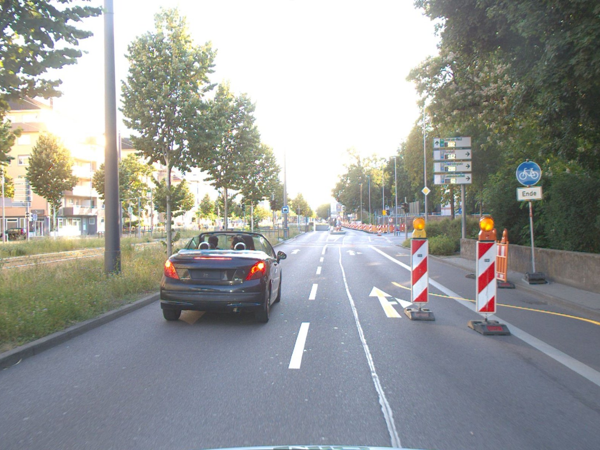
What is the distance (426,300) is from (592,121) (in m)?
6.69

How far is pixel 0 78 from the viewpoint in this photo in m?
8.41

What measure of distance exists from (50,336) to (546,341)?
639 cm

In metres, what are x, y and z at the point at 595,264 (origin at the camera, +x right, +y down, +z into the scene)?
(6.31, 0.81, 13.06)

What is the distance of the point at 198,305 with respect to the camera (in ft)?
28.6

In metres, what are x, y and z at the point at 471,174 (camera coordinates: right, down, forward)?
(9.22, -2.60, 32.62)

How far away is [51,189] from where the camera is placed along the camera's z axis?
124 ft

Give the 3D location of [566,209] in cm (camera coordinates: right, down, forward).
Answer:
(781, -42, 1792)

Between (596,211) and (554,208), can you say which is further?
(554,208)

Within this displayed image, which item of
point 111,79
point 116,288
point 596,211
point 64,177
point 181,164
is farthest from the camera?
point 64,177

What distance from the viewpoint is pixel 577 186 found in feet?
56.4

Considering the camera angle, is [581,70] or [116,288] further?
[116,288]

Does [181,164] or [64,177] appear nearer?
[181,164]

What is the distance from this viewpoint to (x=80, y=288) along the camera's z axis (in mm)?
9875

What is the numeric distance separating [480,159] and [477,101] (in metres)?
9.45

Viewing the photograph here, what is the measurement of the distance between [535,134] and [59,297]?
13964 millimetres

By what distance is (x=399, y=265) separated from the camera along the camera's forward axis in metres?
21.9

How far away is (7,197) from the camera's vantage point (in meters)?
69.2

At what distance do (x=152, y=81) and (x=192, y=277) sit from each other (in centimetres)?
1070

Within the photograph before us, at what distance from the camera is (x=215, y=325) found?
898 centimetres

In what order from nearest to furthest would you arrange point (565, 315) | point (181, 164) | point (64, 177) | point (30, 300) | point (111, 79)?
point (30, 300), point (565, 315), point (111, 79), point (181, 164), point (64, 177)

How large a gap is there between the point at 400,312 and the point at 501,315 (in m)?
1.73

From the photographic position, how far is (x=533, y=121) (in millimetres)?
18197
